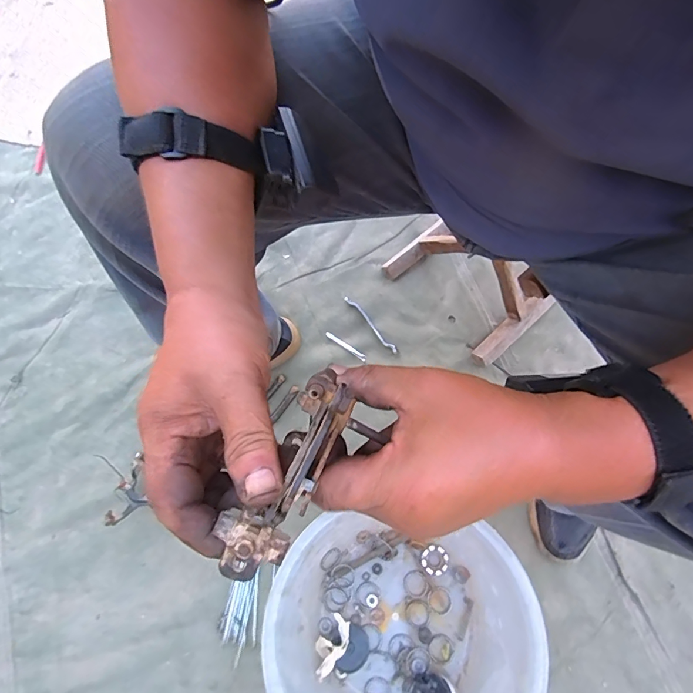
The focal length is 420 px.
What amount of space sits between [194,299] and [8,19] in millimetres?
1345

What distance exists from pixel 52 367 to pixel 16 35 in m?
0.88

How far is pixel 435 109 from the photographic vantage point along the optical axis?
223 millimetres

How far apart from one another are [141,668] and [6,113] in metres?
1.14

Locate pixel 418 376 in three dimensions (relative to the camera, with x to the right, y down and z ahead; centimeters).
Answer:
(3.9, 1.6, 22.4)

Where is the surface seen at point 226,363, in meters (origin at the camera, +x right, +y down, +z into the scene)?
(-0.058, 0.008, 0.202)

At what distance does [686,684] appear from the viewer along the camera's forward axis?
57.6 cm

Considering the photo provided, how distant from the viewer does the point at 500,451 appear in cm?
20.1

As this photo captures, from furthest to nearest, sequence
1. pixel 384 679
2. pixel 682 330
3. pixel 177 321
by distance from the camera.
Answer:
pixel 384 679 → pixel 682 330 → pixel 177 321

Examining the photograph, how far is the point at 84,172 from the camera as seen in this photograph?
0.29m

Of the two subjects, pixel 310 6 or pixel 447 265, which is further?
pixel 447 265

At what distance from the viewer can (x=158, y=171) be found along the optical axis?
0.24m

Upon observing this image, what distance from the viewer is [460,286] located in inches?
30.89

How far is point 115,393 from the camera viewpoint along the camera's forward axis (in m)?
0.72

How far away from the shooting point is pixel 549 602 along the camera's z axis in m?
0.61

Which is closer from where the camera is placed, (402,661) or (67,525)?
(402,661)

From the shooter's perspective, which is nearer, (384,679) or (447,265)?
(384,679)

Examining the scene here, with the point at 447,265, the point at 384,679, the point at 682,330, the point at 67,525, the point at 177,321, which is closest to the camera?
the point at 177,321

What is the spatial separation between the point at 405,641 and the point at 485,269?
634 mm

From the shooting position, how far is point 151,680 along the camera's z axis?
582 millimetres

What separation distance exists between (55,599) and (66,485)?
0.16 m

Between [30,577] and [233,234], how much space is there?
2.281 ft

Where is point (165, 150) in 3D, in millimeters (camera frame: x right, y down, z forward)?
(-102, -110, 235)
